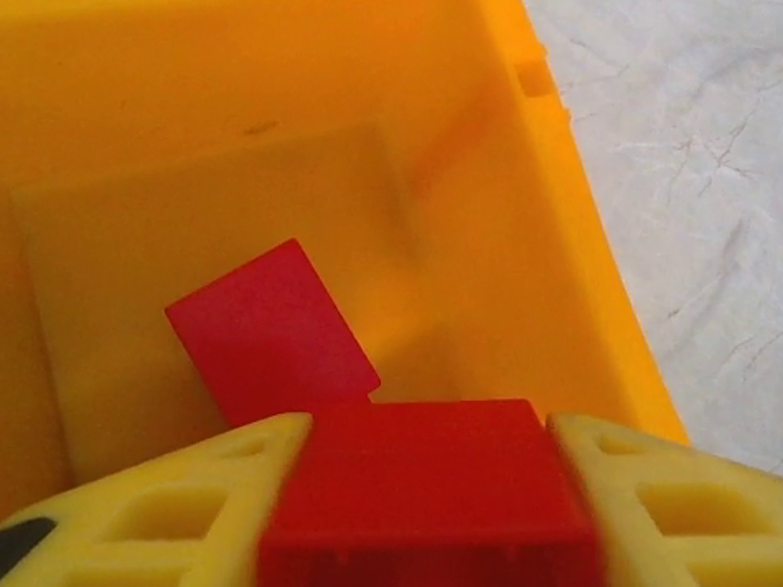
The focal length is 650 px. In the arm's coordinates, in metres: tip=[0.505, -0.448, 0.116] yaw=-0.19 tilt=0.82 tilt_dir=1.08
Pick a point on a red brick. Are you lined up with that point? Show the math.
Red brick: pixel (426, 483)
Going straight down, the gripper lands at: (429, 450)
Offset right in the image ~ -0.006 m
Offset up in the image ~ -0.003 m
Image right, in the arm's axes = (cos(yaw), sin(yaw)) = (cos(-0.19), sin(-0.19)) = (0.982, -0.189)
Image up, in the arm's axes = (-sin(yaw), cos(yaw)) = (0.189, 0.982)
Move = offset right * image right + offset up * image up = -0.006 * (0.982, -0.189) + (-0.003) * (0.189, 0.982) = (-0.006, -0.002) m
Target = tip + move = (0.505, -0.448) + (-0.006, -0.002) = (0.499, -0.450) m
Distance to move = sqrt((-0.006)**2 + (-0.002)**2) = 0.006 m
Lined up (within 0.02 m)? 0.006 < 0.02, so yes
